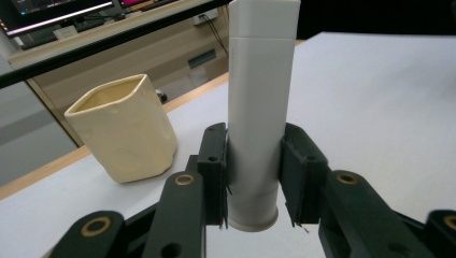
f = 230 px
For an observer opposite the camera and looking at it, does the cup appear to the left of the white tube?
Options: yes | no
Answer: no
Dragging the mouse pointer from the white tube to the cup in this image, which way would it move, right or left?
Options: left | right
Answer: left
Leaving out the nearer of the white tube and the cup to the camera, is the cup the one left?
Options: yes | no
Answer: yes
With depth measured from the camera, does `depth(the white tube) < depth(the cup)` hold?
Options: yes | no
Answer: yes
